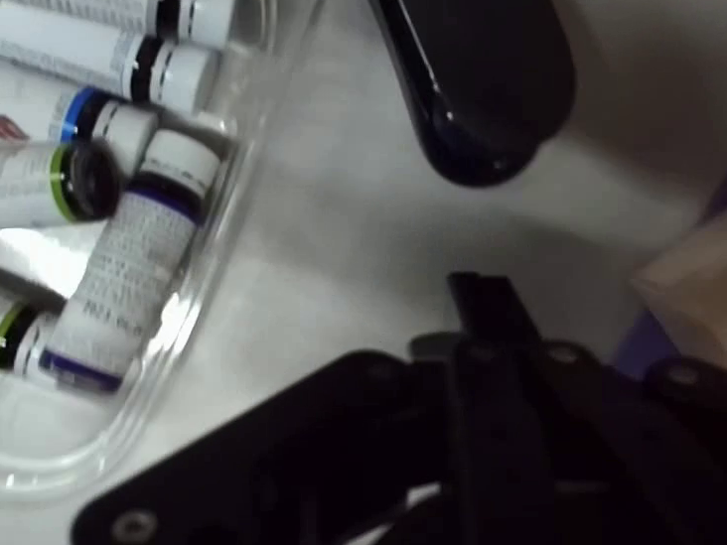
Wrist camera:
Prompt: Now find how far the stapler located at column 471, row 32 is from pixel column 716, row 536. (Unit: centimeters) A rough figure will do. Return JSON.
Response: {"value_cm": 14}

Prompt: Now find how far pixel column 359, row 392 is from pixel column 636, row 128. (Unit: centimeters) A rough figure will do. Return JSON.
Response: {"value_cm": 17}

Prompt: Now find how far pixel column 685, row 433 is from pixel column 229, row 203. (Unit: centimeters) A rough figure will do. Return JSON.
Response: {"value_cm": 17}

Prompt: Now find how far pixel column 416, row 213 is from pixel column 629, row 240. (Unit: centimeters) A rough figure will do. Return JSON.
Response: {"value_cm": 7}

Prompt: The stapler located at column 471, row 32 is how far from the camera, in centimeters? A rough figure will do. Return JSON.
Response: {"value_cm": 18}

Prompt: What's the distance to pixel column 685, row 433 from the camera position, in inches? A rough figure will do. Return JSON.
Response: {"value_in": 4}

